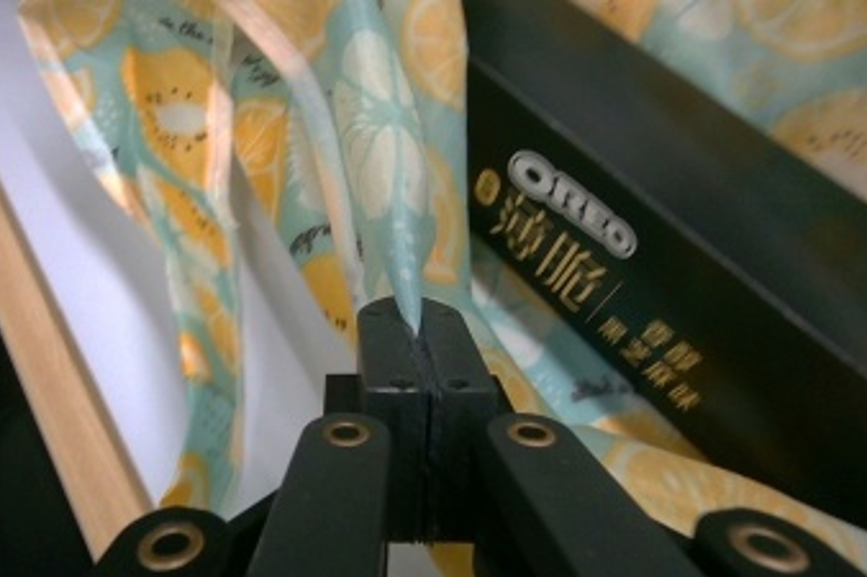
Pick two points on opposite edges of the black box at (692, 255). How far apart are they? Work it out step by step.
Physical size ≈ 6.9 cm
Edge pixels: (615, 368), (770, 142)
Size in pixels = √((770 - 615)² + (368 - 142)²) = 274 px
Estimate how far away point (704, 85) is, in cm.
17.5
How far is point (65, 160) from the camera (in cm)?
19.0
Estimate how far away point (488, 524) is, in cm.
7.5
